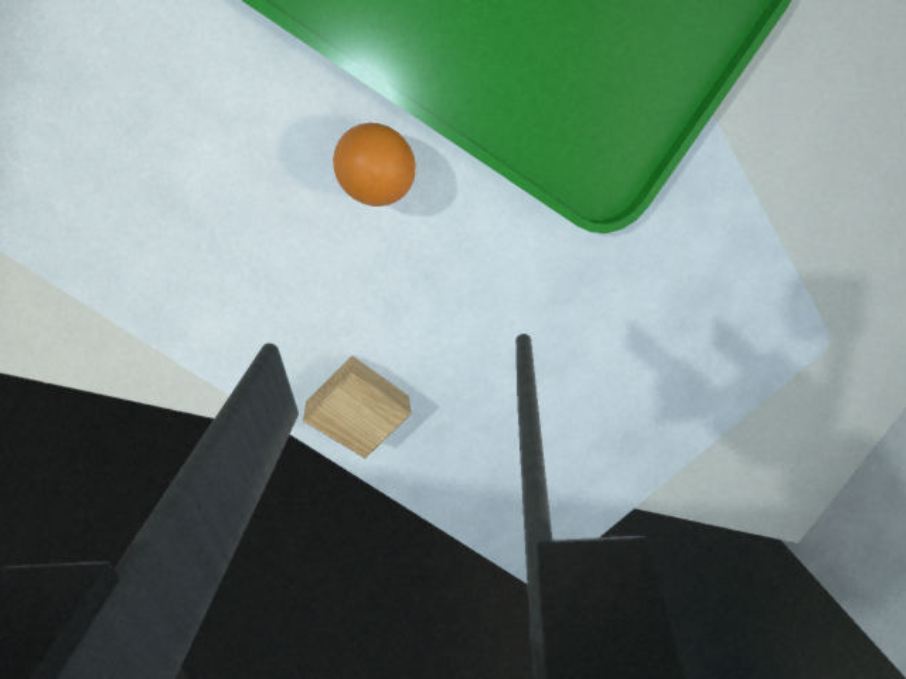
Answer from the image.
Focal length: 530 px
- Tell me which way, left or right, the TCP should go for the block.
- Pretty sure it's left.
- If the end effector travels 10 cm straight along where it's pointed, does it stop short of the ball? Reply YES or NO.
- YES
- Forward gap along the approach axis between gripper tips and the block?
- Roughly 15.5 cm ahead of the tips.
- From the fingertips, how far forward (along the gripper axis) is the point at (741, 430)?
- Around 23.6 cm forward.
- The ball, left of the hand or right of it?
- Hmm, left.
